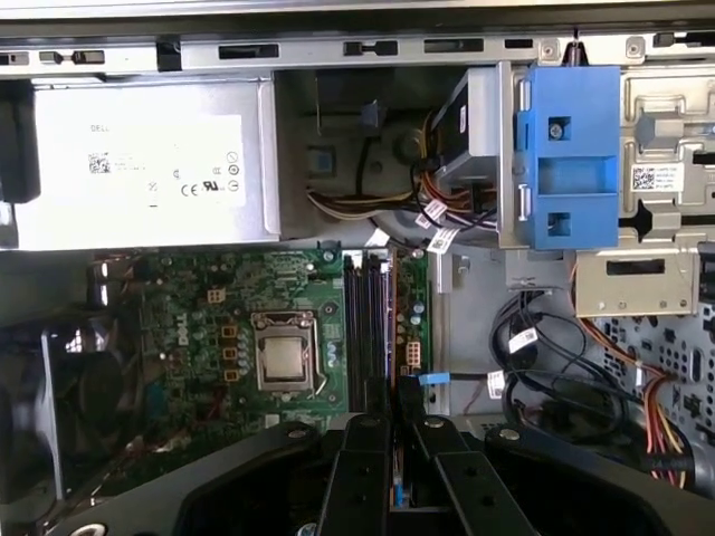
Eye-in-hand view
> I'm checking: the processor socket further than 20 cm from the camera? It may not be in the frame, in which case answer 'none'.
yes
> Quick one: depth of the surface at (x=50, y=319)? Reply in plain English.
24.3 cm or so.
